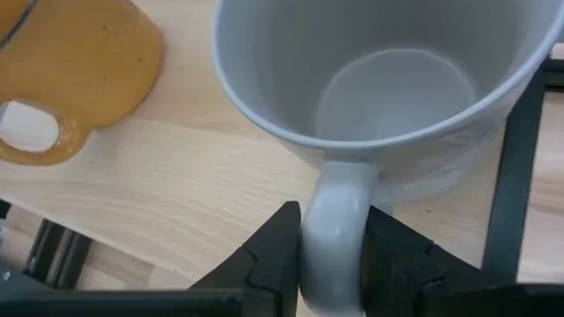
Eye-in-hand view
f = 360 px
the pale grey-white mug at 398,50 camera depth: 17.2 cm
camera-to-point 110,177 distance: 25.0 cm
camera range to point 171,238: 21.5 cm
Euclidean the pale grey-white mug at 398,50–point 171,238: 16.3 cm
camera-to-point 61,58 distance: 19.8 cm
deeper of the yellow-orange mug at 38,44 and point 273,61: the yellow-orange mug at 38,44
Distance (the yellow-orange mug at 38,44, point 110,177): 9.7 cm
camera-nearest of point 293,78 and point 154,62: point 293,78
